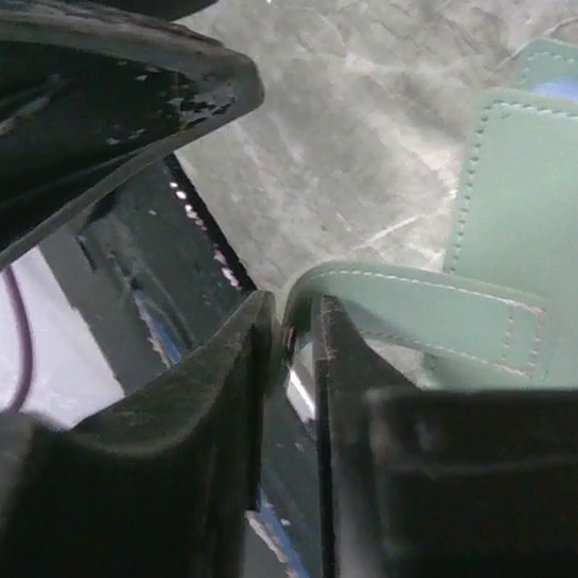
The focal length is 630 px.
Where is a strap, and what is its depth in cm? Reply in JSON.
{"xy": [450, 317], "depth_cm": 13.9}
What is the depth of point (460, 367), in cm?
14.3
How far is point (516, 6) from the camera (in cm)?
15.7
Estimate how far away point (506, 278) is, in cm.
13.5
